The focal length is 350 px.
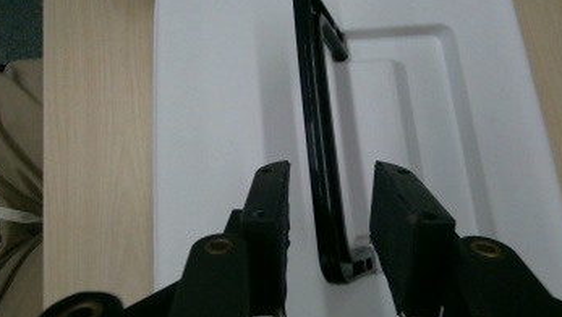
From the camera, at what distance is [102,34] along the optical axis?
1.110ft

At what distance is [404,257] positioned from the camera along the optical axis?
77 mm

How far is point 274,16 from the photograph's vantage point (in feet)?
0.58

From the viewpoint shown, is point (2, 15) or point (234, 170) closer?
point (234, 170)

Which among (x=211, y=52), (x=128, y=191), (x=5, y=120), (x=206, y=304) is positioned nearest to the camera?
(x=206, y=304)

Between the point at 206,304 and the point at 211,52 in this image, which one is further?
the point at 211,52

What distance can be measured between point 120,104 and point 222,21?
184mm

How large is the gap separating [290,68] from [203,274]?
12.4 cm

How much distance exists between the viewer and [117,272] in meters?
0.29

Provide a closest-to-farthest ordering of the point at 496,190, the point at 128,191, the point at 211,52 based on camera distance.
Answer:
1. the point at 496,190
2. the point at 211,52
3. the point at 128,191

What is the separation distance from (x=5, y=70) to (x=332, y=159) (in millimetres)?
476

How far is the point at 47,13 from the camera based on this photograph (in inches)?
13.60

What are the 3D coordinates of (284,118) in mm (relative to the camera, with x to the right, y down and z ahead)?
(2, -18, 161)

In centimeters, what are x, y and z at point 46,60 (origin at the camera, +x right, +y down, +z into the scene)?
(-21.7, -9.1, 33.5)

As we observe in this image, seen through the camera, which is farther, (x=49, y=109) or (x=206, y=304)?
(x=49, y=109)

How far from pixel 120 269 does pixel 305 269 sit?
8.32 inches

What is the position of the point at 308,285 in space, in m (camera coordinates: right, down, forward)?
(0.011, 0.050, 0.137)

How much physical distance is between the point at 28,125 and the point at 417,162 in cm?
43.0

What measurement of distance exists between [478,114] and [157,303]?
15.4 centimetres

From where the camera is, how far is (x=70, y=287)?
0.939 ft

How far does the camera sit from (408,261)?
74 millimetres

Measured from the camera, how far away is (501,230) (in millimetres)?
143

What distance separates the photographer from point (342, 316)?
13.7cm
